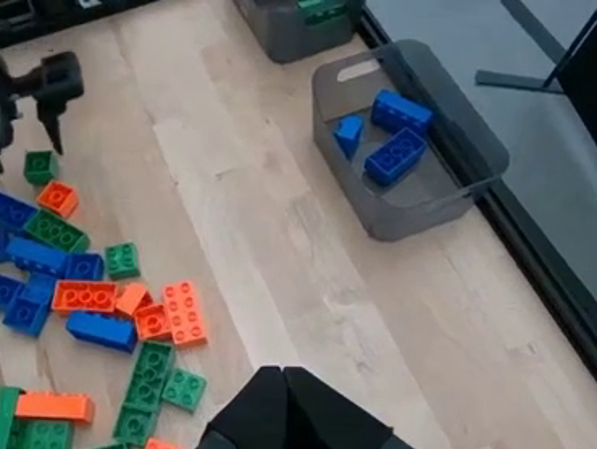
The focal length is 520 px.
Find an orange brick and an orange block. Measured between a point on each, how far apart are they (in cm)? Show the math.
Orange brick: at (186, 320), depth ≈ 51.6 cm
Orange block: at (42, 404), depth ≈ 47.8 cm
Gap across the image ≈ 14.8 cm
Depth gap = 51.6 − 47.8 = 3.8 cm
Total distance = √(gap across the image² + depth gap²) = √(14.8² + 3.8²) = 15.3 cm
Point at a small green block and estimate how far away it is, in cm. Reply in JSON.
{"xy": [121, 255], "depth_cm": 55.4}
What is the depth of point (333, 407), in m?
0.083
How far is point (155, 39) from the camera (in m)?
0.704
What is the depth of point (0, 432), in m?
0.469
